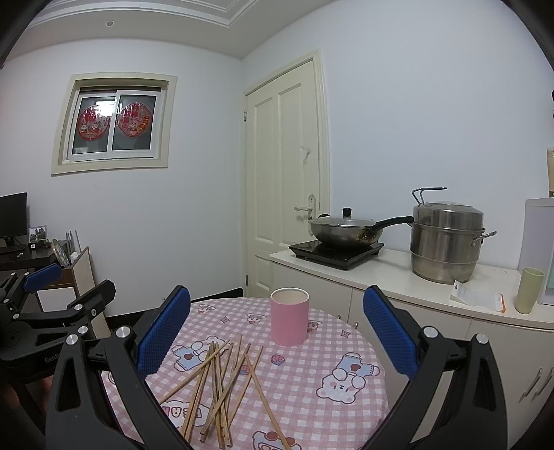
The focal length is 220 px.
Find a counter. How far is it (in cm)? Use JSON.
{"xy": [398, 277], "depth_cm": 58.4}
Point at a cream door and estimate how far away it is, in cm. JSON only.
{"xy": [284, 180], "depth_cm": 147.5}
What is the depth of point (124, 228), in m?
1.330
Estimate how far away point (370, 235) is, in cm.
72.1
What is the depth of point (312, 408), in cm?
23.2
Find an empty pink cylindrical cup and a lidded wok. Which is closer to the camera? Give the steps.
Empty pink cylindrical cup: at (289, 317), depth ≈ 39.0 cm
Lidded wok: at (346, 230), depth ≈ 73.3 cm
Depths: 39.0 < 73.3
Closer to the camera: empty pink cylindrical cup
